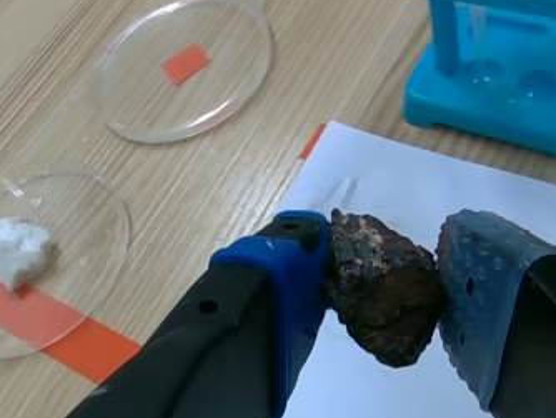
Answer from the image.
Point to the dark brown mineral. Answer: (385, 288)
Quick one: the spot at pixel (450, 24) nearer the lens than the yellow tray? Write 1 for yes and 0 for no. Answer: Yellow tray not visible
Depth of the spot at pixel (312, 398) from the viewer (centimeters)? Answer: 21.3
